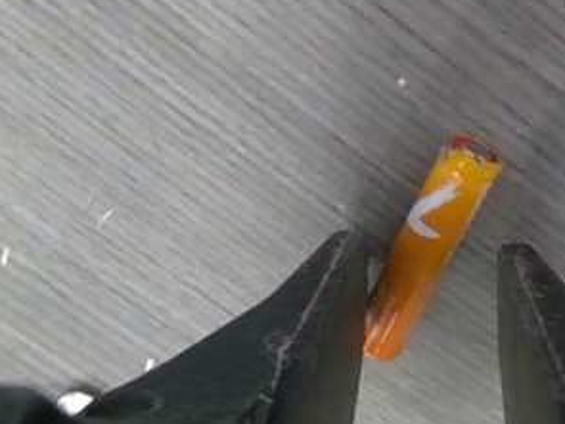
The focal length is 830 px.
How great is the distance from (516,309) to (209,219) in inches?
2.75

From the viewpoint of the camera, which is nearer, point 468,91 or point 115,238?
point 468,91

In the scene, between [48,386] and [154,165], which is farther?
[48,386]

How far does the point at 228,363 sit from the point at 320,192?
6.6 cm

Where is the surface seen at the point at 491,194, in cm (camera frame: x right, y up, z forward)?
(3.7, 0.3, 14.4)

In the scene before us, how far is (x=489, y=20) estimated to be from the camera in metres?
0.132

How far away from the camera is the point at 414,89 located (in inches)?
5.52

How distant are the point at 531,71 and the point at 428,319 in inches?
2.03

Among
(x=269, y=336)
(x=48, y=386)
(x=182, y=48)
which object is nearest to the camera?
(x=269, y=336)

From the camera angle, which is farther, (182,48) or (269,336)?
(182,48)

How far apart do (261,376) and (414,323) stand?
75mm

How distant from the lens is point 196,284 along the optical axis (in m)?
0.166

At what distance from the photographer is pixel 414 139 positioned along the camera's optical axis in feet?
0.471

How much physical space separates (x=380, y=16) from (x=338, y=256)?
0.041 m

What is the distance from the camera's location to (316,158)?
150 millimetres

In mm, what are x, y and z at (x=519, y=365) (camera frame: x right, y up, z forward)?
(27, -17, 92)

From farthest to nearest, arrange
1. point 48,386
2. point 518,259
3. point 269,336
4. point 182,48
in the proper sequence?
1. point 48,386
2. point 182,48
3. point 518,259
4. point 269,336

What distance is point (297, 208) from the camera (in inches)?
6.08

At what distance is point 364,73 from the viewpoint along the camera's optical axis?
14.1cm

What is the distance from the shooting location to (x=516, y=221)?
0.145 metres

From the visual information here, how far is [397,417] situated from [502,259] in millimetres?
52

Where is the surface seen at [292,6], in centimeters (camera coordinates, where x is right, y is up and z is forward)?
(0.2, 3.5, 14.0)

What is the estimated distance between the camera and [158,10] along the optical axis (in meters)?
0.146
